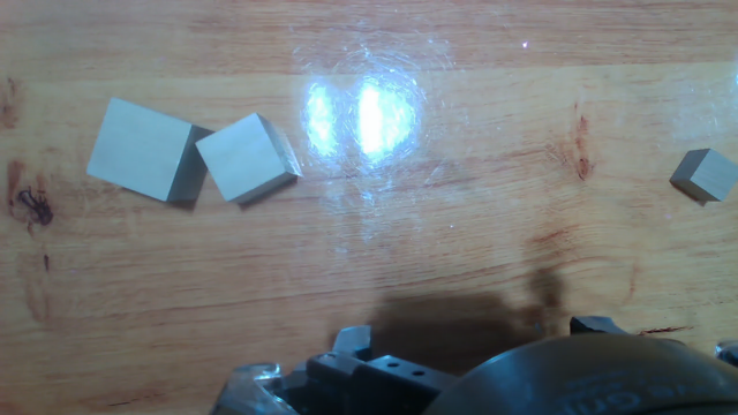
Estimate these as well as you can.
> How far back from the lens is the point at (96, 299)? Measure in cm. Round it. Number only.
43
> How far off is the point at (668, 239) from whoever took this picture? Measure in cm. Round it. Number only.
43
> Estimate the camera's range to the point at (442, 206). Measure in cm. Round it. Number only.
43
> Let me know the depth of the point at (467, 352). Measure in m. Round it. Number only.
0.43
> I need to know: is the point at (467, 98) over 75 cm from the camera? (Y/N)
N
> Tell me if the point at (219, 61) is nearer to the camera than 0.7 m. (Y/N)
Y
